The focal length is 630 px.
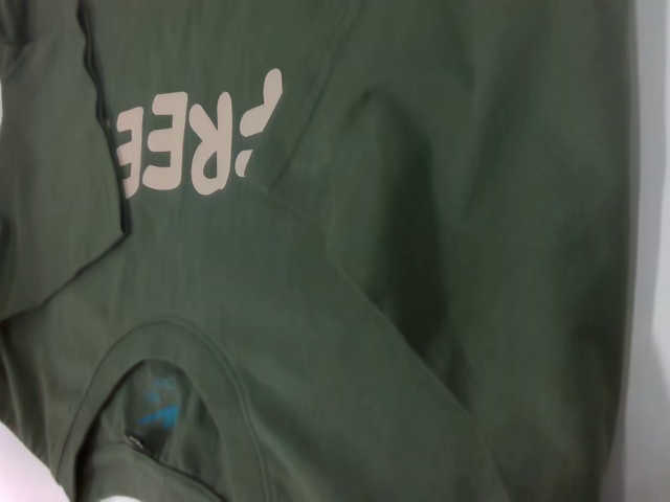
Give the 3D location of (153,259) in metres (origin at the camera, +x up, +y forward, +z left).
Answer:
(-0.004, 0.351, 0.104)

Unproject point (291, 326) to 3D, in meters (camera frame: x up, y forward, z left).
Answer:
(-0.032, 0.272, 0.022)

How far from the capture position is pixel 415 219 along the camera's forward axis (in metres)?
0.23

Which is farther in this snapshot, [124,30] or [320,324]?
[124,30]

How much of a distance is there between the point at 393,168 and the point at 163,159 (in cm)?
16.2

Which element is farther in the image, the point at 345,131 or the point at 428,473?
the point at 345,131

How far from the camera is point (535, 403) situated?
0.20m

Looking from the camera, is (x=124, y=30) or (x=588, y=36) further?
(x=124, y=30)

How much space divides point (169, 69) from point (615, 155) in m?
0.26

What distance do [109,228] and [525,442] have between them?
0.28m

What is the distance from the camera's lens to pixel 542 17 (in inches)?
7.89

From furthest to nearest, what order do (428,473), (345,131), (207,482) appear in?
(207,482), (345,131), (428,473)

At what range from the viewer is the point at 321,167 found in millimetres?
269

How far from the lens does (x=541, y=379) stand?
196 millimetres

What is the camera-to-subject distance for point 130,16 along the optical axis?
39.2 centimetres

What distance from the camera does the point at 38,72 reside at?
0.47 m

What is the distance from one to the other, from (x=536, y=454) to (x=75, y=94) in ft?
1.23

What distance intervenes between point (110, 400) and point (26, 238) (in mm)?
160

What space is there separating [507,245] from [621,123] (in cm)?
4.9

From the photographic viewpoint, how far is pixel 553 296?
195mm

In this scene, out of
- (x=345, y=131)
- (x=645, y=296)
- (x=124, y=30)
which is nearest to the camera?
(x=645, y=296)

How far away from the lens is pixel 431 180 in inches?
9.03

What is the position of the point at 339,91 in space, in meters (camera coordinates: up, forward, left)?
(0.068, 0.265, 0.001)
